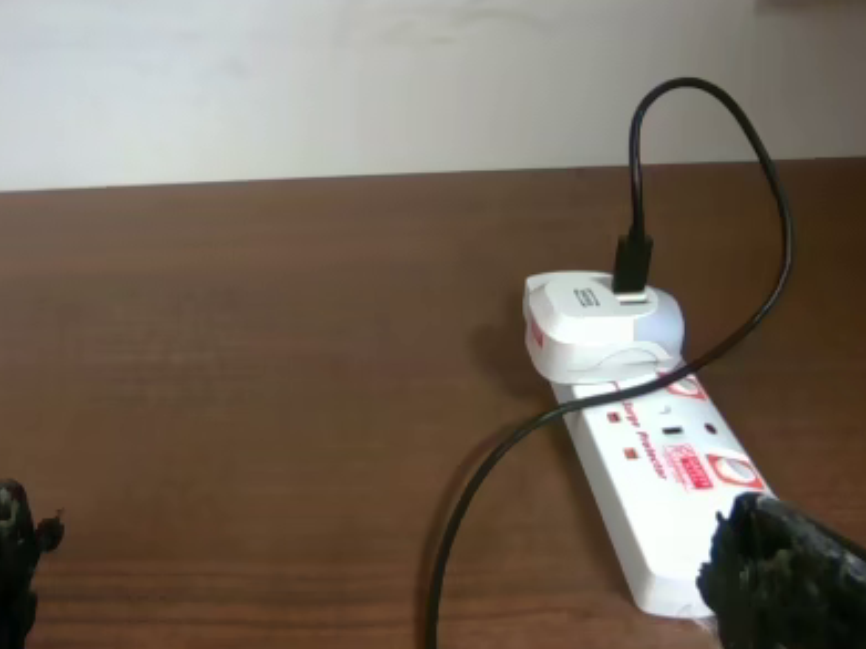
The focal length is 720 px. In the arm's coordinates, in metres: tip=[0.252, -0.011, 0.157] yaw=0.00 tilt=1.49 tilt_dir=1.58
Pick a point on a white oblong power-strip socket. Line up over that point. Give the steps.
White oblong power-strip socket: at (656, 472)
Where the gripper would land: below the picture
Offset right in the picture ≈ 0.104 m
Offset up in the picture ≈ 0.147 m
Picture right, in the arm's axes = (cos(yaw), sin(yaw)) = (cos(0.00), sin(0.00)) = (1.000, 0.000)
Picture up, in the arm's axes = (-sin(yaw), cos(yaw)) = (0.000, 1.000)
Move = offset right * picture right + offset up * picture up = 0.104 * (1.000, 0.000) + 0.147 * (0.000, 1.000) = (0.104, 0.147) m
Target = tip + move = (0.252, -0.011) + (0.104, 0.147) = (0.356, 0.136) m
Distance to move = sqrt(0.104^2 + 0.147^2) = 0.180 m
Lined up already (within 0.02 m)? 0.180 >= 0.02, so no
